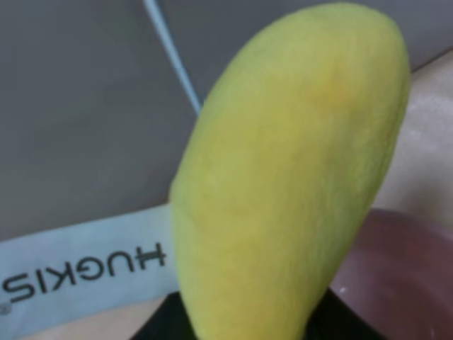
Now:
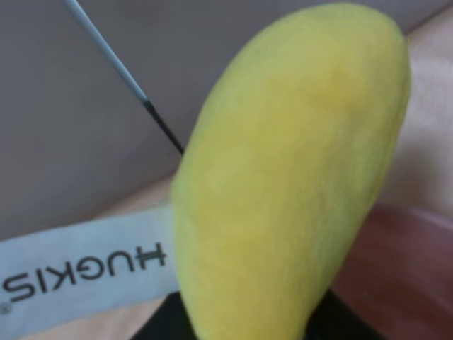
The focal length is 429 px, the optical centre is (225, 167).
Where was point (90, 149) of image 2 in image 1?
[153, 160]
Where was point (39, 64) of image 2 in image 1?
[129, 95]
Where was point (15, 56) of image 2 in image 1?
[112, 89]
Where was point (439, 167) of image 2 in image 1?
[439, 184]
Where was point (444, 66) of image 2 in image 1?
[445, 102]
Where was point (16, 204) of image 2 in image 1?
[88, 203]
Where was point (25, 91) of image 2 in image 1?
[114, 115]
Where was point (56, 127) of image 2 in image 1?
[131, 143]
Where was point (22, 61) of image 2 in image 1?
[116, 92]
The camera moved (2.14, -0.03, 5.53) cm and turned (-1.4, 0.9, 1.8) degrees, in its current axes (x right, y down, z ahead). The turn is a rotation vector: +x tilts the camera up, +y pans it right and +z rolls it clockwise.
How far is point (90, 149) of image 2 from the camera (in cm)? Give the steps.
Match in image 1: (153, 160)
Lens distortion: small
With the camera's turn undone = (153, 160) rotated by (1.4, -0.9, -1.8) degrees = (146, 152)
Parallax in x = 146 - 90 = 56 px
Pixels from centre = 146 - 225 = -79 px
Depth = (focal length * move right - pixels from centre * move ahead) / parallax = (429 * 2.14 - (-79) * 5.53) / 56 = (918.06 - (-436.87)) / 56 = 1354.93 / 56 = 24.2 cm
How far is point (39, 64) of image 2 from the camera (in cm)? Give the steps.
Match in image 1: (129, 95)
Lens distortion: small
With the camera's turn undone = (129, 95) rotated by (1.4, -0.9, -1.8) degrees = (119, 87)
Parallax in x = 119 - 39 = 80 px
Pixels from centre = 119 - 225 = -106 px
Depth = (focal length * move right - pixels from centre * move ahead) / parallax = (429 * 2.14 - (-106) * 5.53) / 80 = (918.06 - (-586.18)) / 80 = 1504.24 / 80 = 18.8 cm
